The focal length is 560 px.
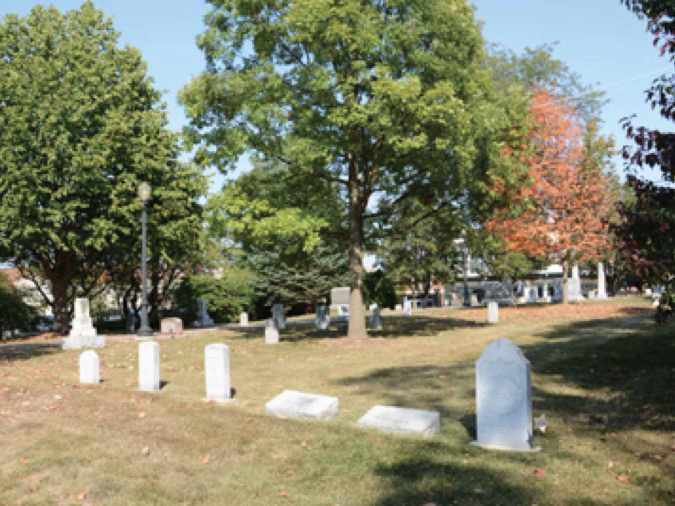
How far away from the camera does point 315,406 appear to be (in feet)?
29.0

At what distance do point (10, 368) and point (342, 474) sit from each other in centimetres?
1241

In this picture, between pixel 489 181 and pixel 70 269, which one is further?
pixel 70 269

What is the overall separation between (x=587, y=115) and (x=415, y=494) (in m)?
41.5

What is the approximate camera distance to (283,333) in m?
24.4

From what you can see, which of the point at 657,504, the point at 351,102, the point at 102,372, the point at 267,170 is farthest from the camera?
the point at 267,170

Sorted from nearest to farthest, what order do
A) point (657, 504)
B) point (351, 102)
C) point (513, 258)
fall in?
point (657, 504) < point (351, 102) < point (513, 258)

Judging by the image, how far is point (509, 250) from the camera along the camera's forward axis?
116ft

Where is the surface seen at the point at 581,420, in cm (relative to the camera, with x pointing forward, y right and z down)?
(820, 360, 246)

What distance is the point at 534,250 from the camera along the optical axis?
30039mm

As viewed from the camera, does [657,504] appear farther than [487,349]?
No

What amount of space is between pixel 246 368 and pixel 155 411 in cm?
526

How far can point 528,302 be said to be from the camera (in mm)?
40116

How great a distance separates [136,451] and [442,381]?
6.40 m

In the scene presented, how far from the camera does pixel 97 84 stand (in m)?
25.7

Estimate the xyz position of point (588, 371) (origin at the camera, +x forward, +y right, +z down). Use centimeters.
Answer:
(1171, 529, 250)

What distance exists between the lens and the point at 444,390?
1070 cm

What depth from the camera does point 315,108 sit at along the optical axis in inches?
735

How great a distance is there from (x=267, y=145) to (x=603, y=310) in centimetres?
1846

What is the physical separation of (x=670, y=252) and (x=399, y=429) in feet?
14.3

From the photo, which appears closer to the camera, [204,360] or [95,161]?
[204,360]

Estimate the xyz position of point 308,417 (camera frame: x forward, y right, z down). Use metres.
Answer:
(8.73, -0.44, 2.53)

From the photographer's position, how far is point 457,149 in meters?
16.7
